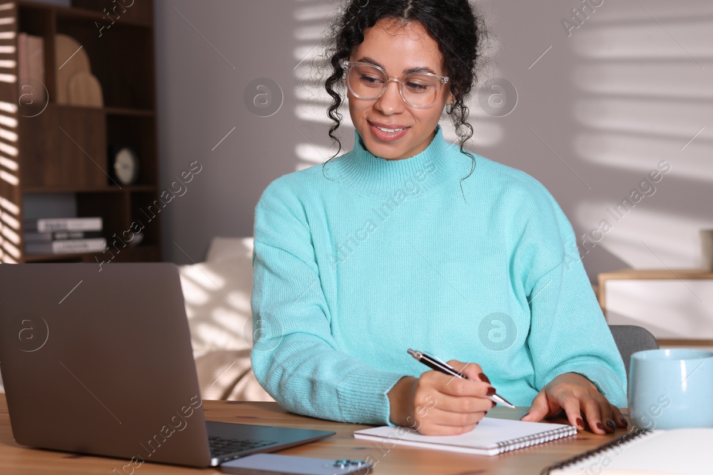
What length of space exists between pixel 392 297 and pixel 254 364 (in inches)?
11.1

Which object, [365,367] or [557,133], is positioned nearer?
[365,367]

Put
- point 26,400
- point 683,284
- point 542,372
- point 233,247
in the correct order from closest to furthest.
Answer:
point 26,400, point 542,372, point 683,284, point 233,247

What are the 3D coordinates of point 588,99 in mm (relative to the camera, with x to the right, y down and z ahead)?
(1014, -600, 3874)

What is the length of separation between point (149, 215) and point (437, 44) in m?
3.28

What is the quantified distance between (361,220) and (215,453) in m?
0.70

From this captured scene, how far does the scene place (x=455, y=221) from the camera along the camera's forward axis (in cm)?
165

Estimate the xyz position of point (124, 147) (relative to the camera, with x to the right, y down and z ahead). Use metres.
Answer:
(-1.19, -0.46, 4.62)

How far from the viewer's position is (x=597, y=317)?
1551mm

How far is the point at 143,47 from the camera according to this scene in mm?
4645

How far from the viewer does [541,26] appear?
3931mm

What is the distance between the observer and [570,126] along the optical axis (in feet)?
12.8

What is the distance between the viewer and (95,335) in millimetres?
1057

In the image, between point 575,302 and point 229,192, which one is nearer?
point 575,302

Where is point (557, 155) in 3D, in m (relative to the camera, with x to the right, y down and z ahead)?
(0.88, -0.36, 3.92)

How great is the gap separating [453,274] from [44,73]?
9.90 ft

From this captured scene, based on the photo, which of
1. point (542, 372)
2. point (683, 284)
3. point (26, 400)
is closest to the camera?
point (26, 400)

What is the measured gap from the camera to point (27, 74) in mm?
3924

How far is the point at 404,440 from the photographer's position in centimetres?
112

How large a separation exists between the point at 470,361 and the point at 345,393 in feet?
1.16

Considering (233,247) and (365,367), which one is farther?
(233,247)

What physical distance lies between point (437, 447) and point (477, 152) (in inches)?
121

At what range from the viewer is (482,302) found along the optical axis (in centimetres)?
158
